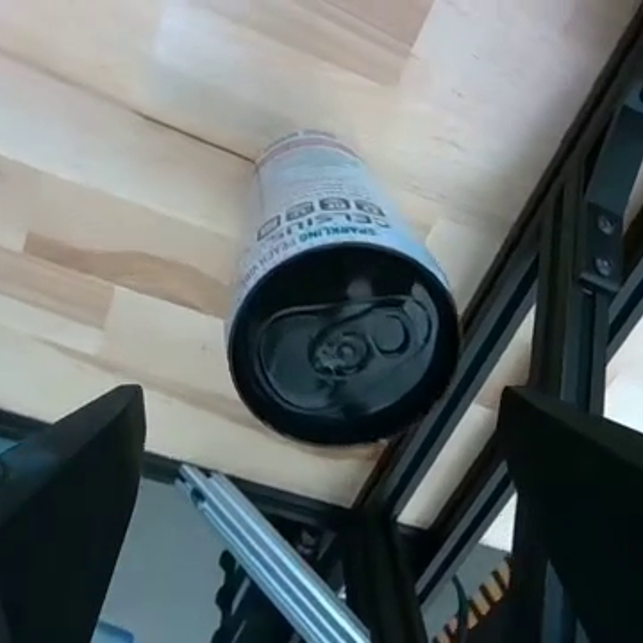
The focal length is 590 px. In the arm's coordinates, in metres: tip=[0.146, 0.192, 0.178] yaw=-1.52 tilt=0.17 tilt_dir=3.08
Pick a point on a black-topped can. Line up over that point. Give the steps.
Black-topped can: at (343, 333)
Where the gripper would land: (330, 335)
Error right in the image: about 0.003 m
Error up in the image: about 0.001 m
Image right, in the arm's axes = (cos(yaw), sin(yaw)) = (cos(-1.52), sin(-1.52)) = (0.051, -0.999)
Image up, in the arm's axes = (-sin(yaw), cos(yaw)) = (0.999, 0.051)
Move = error right * image right + error up * image up = 0.003 * (0.051, -0.999) + 0.001 * (0.999, 0.051) = (0.001, -0.003) m
Goal = tip + move = (0.146, 0.192) + (0.001, -0.003) = (0.147, 0.189) m
Distance to move = sqrt(0.001^2 + (-0.003)^2) = 0.003 m
Lined up already (within 0.02 m)? 0.003 < 0.02, so yes
